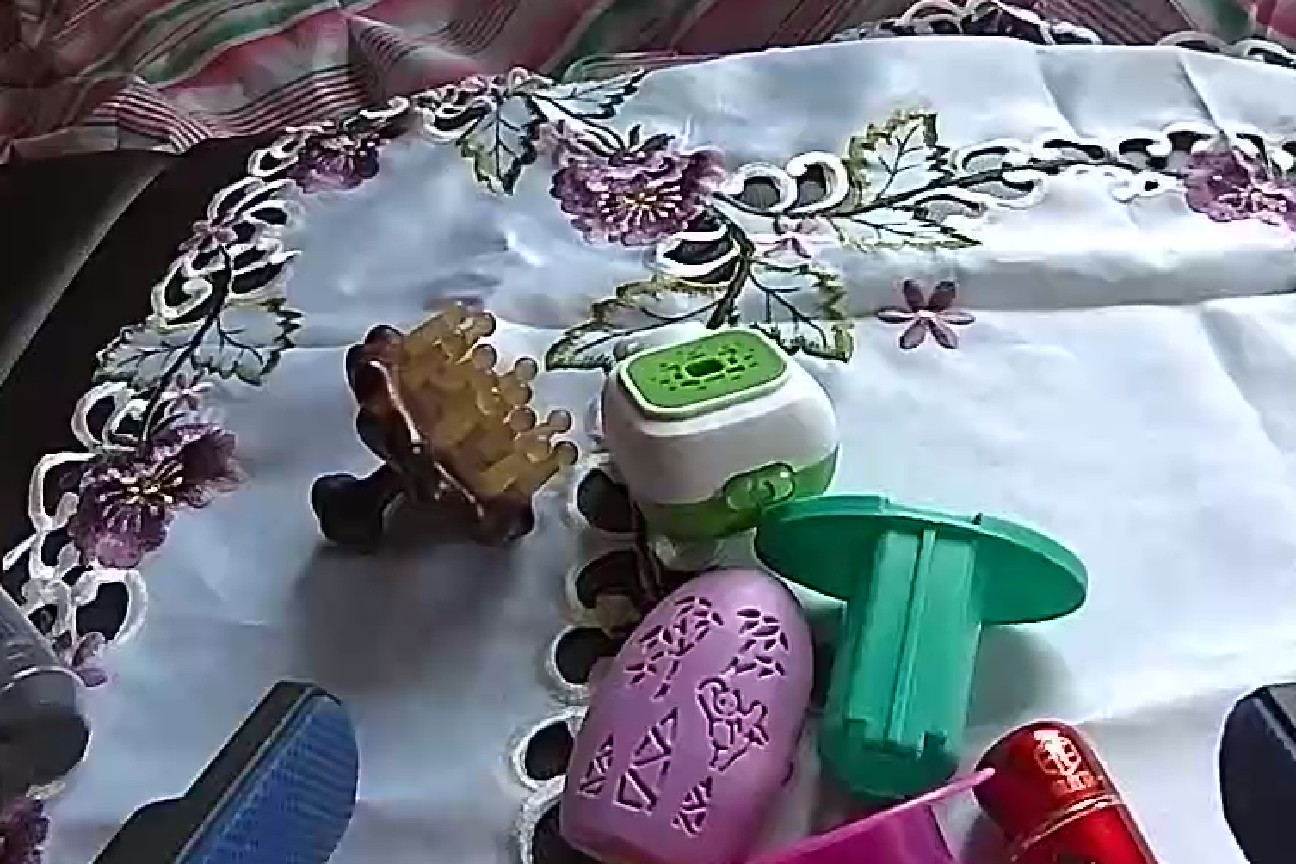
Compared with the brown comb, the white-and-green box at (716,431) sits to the right in the photo.
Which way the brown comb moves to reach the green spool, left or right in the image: right.
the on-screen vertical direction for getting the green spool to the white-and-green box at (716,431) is up
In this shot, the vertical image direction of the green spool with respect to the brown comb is down.
